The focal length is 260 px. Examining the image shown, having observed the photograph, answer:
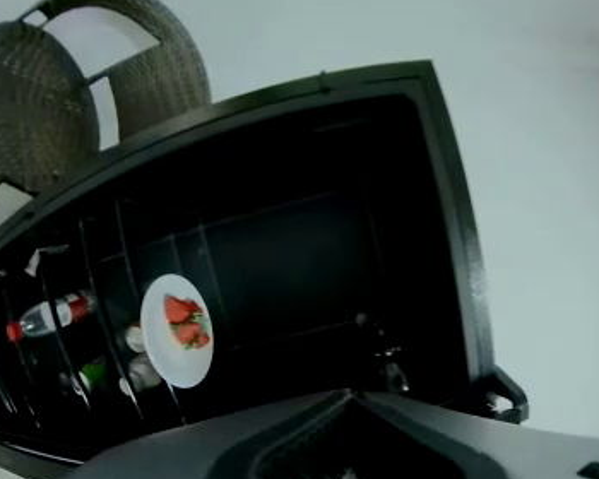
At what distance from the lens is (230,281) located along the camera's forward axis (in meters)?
0.528

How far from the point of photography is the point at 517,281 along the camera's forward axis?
0.645m

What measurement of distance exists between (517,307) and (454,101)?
717 mm

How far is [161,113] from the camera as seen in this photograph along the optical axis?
0.644 metres

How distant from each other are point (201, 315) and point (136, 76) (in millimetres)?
695

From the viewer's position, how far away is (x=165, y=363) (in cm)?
30.0

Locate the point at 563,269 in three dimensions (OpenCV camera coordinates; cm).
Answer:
(92.2, 8.3, 62.0)

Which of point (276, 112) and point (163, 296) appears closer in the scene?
point (276, 112)

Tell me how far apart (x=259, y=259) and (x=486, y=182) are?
28.29 inches

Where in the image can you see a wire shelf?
(101, 281)

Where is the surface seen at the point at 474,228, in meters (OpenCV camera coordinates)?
(0.160, -0.014, 0.204)

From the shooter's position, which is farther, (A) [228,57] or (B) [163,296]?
(A) [228,57]

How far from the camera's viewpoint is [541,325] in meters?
0.619

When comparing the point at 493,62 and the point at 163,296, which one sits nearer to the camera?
the point at 163,296

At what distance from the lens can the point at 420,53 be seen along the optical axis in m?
0.724

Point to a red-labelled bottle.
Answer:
(50, 317)

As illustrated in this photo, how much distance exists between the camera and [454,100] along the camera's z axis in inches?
27.82

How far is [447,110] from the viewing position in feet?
0.687

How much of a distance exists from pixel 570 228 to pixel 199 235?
1.172m
